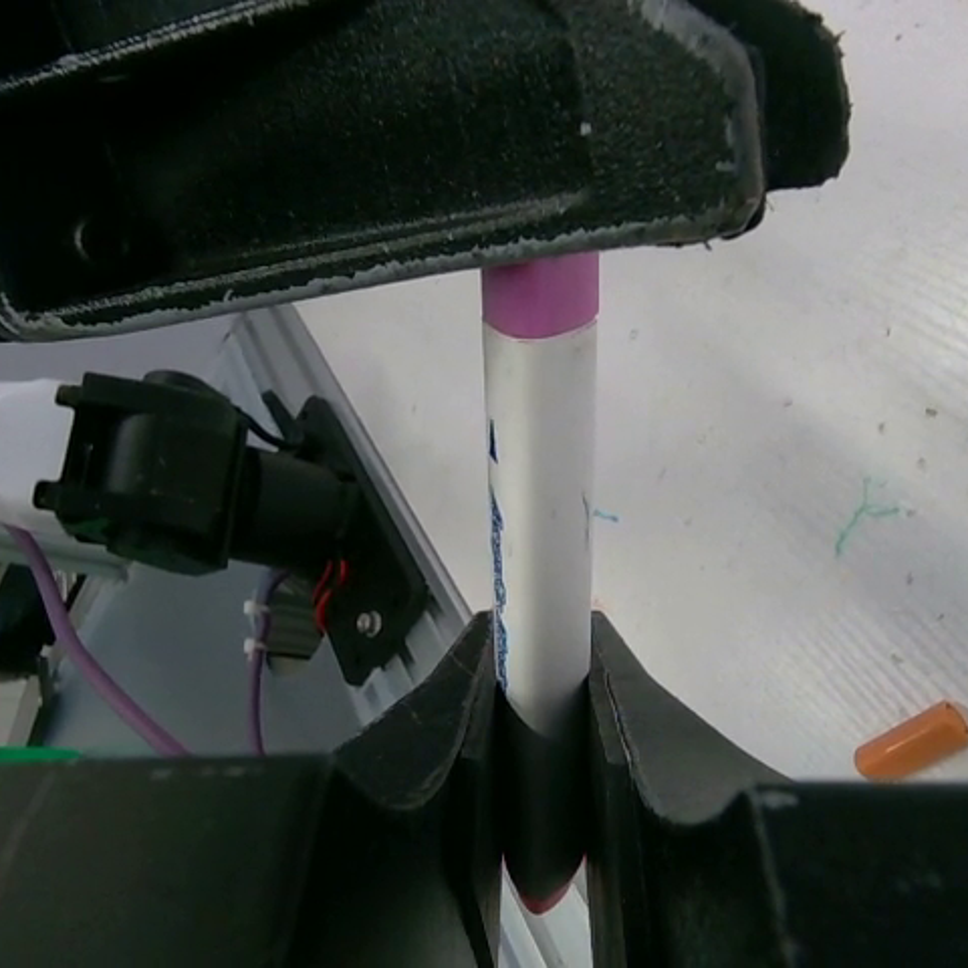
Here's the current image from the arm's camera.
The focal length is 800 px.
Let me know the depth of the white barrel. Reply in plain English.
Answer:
The white barrel sits about 8.8 centimeters away.
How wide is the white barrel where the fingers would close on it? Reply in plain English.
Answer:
About 1.1 centimeters.
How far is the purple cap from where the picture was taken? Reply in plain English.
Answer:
Roughly 7.8 centimeters.
